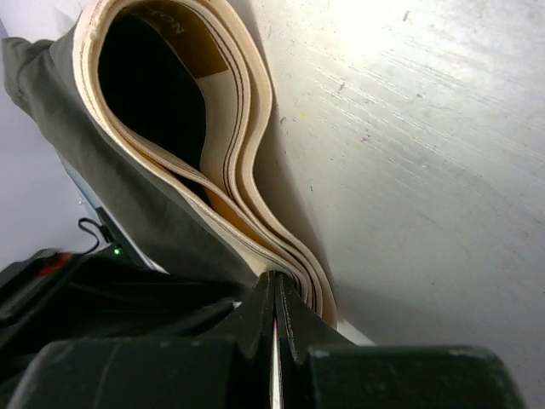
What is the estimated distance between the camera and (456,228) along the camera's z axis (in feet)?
0.254

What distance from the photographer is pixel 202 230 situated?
16.8 cm

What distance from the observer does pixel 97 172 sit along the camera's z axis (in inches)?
7.31

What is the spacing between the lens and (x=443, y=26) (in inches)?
2.37

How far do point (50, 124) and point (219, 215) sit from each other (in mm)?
148

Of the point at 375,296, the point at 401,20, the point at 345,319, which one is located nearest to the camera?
the point at 401,20

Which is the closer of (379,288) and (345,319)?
(379,288)

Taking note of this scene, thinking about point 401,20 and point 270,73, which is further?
point 270,73

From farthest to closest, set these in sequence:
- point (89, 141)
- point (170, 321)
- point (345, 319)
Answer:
point (89, 141), point (170, 321), point (345, 319)

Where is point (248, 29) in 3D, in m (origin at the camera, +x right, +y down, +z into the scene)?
(-0.009, -0.054, 0.099)

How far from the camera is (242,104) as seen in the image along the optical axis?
104 millimetres

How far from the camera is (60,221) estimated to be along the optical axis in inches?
28.69

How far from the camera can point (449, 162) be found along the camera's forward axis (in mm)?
71

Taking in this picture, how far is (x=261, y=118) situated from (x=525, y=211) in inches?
2.87

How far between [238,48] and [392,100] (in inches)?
1.86

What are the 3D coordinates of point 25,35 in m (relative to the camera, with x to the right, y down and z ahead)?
(-0.283, -0.195, 0.370)

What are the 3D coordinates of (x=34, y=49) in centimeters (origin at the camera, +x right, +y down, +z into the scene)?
(-14.6, -9.6, 19.8)

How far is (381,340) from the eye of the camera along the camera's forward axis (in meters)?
0.122

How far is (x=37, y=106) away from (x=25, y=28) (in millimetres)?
241

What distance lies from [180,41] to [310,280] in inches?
3.70

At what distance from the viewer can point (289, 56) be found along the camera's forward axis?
91 mm

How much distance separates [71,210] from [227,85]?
0.771 metres

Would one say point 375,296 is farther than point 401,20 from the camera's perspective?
Yes
